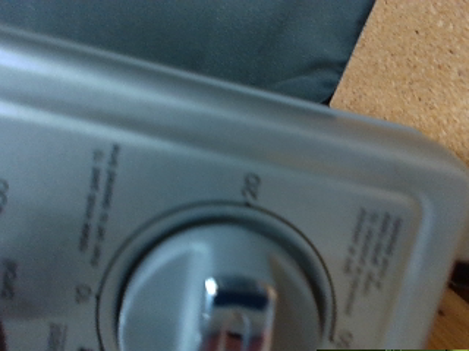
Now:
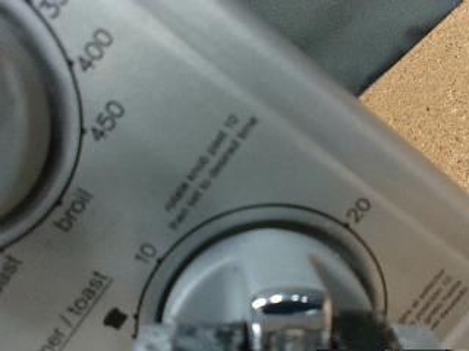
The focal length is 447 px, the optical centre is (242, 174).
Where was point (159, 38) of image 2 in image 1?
[5, 115]
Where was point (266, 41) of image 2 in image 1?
[96, 77]
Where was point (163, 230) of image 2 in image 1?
[87, 269]
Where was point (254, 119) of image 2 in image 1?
[116, 146]
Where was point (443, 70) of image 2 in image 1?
out of view
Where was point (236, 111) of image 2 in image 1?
[98, 145]
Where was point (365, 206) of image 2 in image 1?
[255, 180]
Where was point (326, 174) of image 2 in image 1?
[205, 166]
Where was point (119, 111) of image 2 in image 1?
[4, 187]
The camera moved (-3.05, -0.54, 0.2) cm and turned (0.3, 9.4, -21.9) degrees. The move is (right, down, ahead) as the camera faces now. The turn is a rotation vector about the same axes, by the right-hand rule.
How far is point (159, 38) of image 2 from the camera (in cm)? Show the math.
In image 1: (5, 115)
Lens distortion: small
Without the rotation = (5, 115) rotated by (-0.3, -9.4, 21.9) degrees = (-52, 4)
Parallax in x = -52 - 159 = -211 px
Pixels from centre = -52 - 242 = -294 px
Depth = (focal length * move right - pixels from centre * move ahead) / parallax = (447 * (-3.05) - (-294) * 0.2) / (-211) = (-1363.35 - (-58.8)) / (-211) = -1304.55 / (-211) = 6.2 cm
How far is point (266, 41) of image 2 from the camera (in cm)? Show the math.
In image 1: (96, 77)
Lens distortion: small
Without the rotation = (96, 77) rotated by (-0.3, -9.4, 21.9) degrees = (62, 9)
Parallax in x = 62 - 266 = -204 px
Pixels from centre = 62 - 242 = -180 px
Depth = (focal length * move right - pixels from centre * move ahead) / parallax = (447 * (-3.05) - (-180) * 0.2) / (-204) = (-1363.35 - (-36)) / (-204) = -1327.35 / (-204) = 6.5 cm
